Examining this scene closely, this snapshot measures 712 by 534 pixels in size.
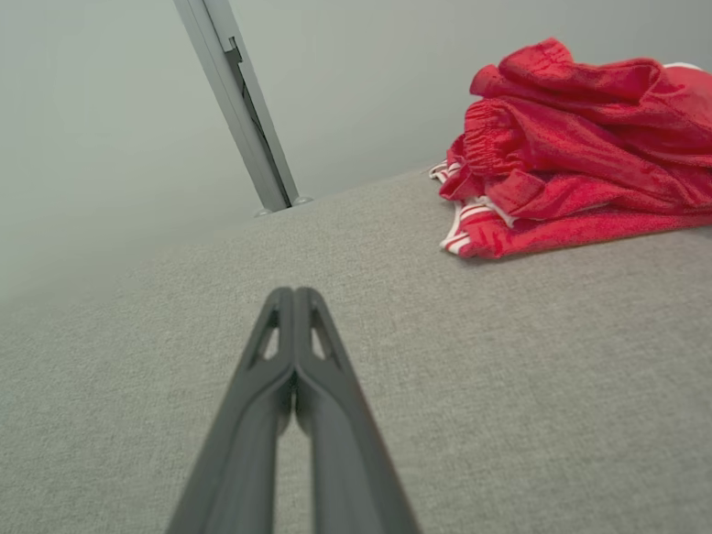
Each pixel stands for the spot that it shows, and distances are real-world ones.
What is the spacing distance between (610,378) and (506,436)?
5.3 cm

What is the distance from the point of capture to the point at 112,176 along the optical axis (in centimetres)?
69.4

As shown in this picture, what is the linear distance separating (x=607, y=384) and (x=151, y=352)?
257 millimetres

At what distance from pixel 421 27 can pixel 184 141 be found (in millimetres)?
377

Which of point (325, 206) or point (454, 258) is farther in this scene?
point (325, 206)

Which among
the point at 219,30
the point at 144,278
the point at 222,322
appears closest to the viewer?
the point at 222,322

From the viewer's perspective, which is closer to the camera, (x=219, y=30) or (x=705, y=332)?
(x=705, y=332)

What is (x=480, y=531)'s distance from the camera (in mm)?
165

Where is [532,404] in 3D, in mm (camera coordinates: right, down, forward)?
(74, 58, 200)

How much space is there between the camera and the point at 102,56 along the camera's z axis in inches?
23.49

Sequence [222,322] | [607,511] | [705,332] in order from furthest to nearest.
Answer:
[222,322], [705,332], [607,511]

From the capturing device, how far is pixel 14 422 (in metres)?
0.263

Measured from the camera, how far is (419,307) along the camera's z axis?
0.860ft

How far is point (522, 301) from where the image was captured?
249mm

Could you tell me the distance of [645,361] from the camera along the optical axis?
0.675ft

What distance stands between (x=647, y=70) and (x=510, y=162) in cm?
8.1

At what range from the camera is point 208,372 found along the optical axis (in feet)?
0.843

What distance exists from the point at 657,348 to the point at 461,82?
54.4 centimetres

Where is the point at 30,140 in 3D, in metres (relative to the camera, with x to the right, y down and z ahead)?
(-0.513, -0.202, 0.651)

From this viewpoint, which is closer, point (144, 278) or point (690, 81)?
point (690, 81)

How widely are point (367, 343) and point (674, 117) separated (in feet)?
0.628

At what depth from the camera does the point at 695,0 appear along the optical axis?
0.630 metres

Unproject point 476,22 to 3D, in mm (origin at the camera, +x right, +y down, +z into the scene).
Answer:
(159, -326, 625)
